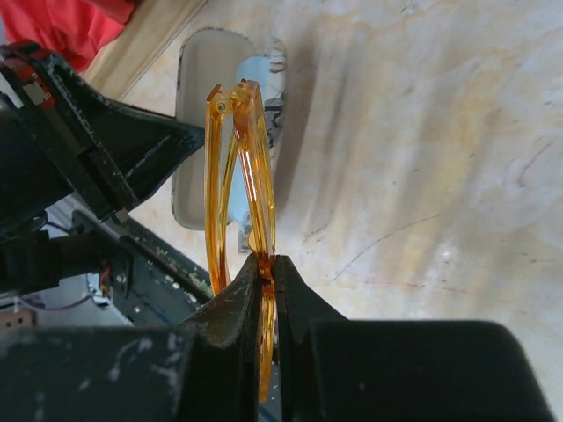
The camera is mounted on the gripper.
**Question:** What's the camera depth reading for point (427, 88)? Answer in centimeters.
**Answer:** About 21.6 centimetres from the camera.

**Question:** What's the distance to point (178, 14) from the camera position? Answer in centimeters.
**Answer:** About 33.8 centimetres from the camera.

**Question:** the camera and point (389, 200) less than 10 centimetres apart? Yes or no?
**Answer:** no

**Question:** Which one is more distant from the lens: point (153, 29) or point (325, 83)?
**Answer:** My answer is point (153, 29).

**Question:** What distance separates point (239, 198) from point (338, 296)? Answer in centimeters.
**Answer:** Best guess: 11.6 centimetres.

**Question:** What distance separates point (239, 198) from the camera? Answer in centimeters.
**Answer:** Roughly 29.6 centimetres from the viewpoint.

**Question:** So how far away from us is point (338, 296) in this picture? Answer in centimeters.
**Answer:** 27.7 centimetres, roughly.

